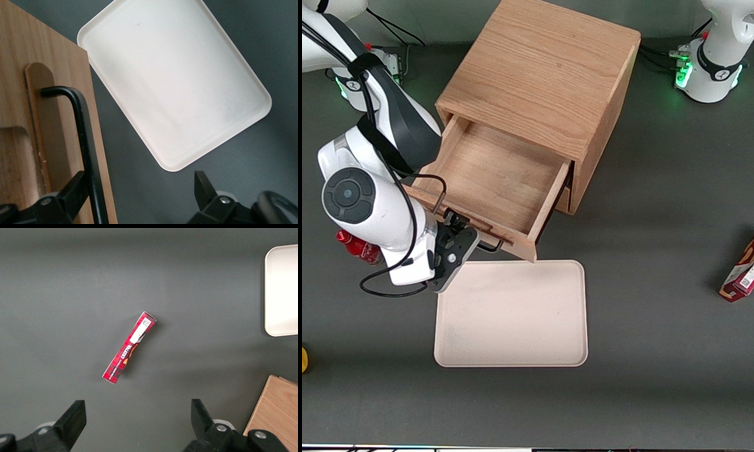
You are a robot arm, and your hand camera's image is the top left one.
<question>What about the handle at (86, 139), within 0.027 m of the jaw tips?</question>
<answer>No</answer>
